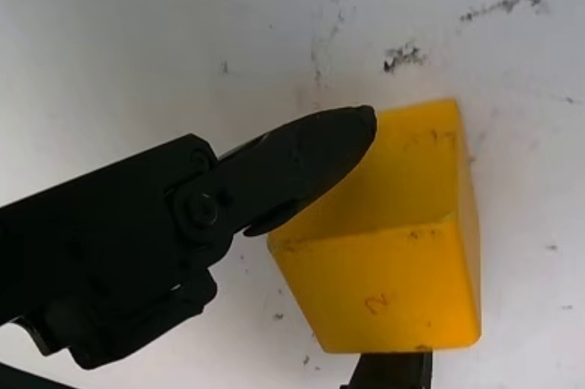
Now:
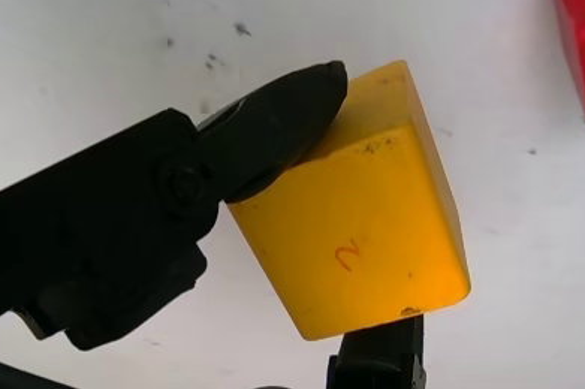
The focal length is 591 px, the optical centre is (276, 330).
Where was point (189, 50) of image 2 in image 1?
[296, 322]
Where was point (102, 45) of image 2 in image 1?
[217, 312]
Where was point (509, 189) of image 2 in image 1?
out of view
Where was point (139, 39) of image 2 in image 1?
[251, 311]
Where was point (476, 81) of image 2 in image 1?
[575, 371]
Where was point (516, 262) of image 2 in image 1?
out of view
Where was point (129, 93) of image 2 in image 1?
[236, 342]
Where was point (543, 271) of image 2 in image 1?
out of view
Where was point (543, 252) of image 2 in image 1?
out of view
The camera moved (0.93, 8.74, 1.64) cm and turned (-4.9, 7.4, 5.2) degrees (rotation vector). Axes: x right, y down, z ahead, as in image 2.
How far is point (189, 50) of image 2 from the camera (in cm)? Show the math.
Match in image 1: (296, 322)
Lens distortion: small
Without the rotation = (296, 322) rotated by (4.9, -7.4, -5.2) degrees = (216, 273)
Shift in y = 273 - 50 = 223 px
Pixels from centre = 273 - 330 = -57 px
Depth = (focal length * move down - pixels from centre * move ahead) / shift = (591 * 8.74 - (-57) * 1.64) / 223 = (5165.34 - (-93.48)) / 223 = 5258.82 / 223 = 23.6 cm
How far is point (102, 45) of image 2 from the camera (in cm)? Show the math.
Match in image 1: (217, 312)
Lens distortion: small
Without the rotation = (217, 312) rotated by (4.9, -7.4, -5.2) degrees = (134, 269)
Shift in y = 269 - 45 = 224 px
Pixels from centre = 269 - 330 = -61 px
Depth = (focal length * move down - pixels from centre * move ahead) / shift = (591 * 8.74 - (-61) * 1.64) / 224 = (5165.34 - (-100.04)) / 224 = 5265.38 / 224 = 23.5 cm
